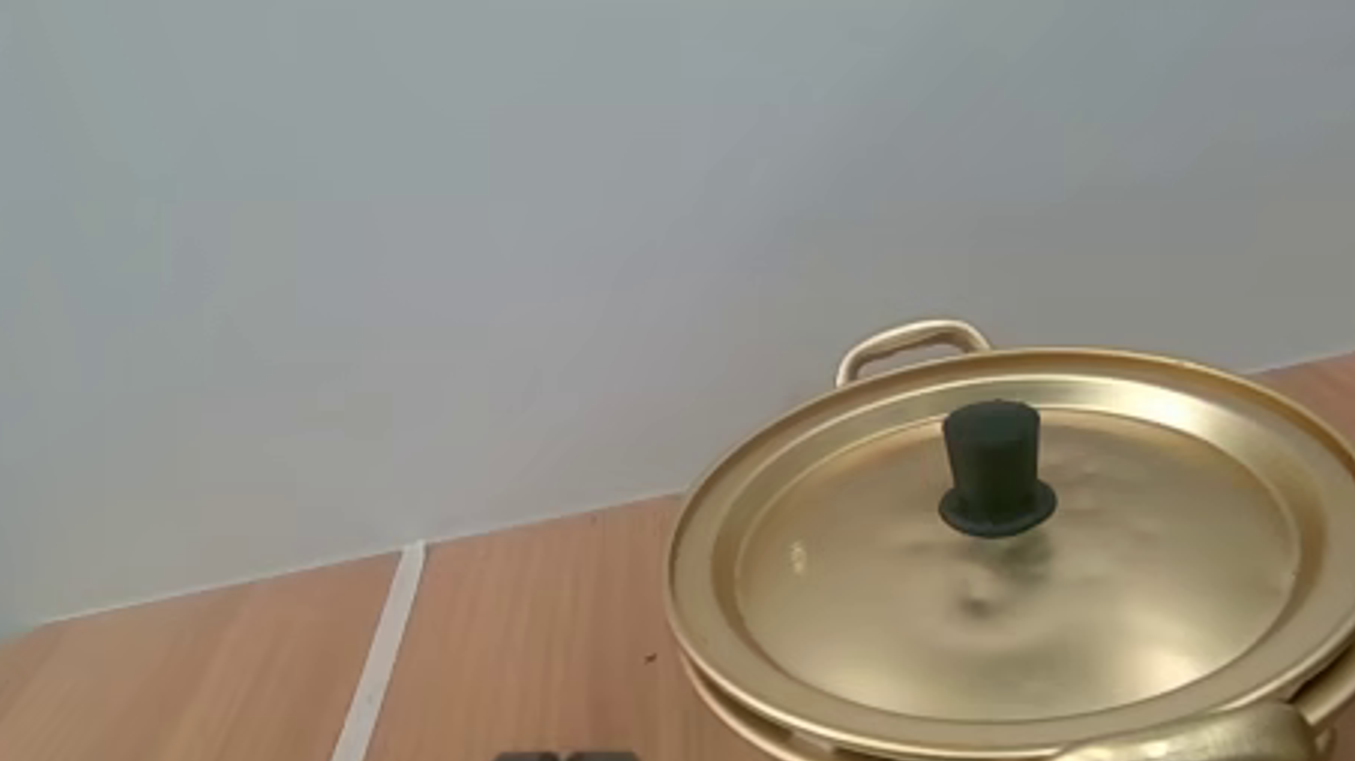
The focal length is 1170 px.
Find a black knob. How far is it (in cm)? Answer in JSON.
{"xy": [996, 498], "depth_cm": 27.5}
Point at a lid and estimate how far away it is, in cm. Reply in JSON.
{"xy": [990, 558], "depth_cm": 26.7}
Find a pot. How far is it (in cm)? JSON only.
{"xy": [1044, 612], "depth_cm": 24.9}
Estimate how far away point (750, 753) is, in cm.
34.9
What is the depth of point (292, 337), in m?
0.464
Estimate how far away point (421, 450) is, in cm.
49.2
